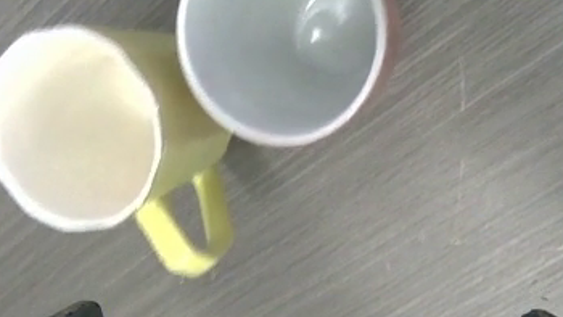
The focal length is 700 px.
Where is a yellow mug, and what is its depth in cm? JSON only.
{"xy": [100, 132], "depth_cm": 31.9}
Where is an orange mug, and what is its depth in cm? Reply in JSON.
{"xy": [288, 24], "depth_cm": 34.6}
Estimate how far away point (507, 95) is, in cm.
34.1
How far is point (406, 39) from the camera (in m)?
0.346
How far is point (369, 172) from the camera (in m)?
0.370
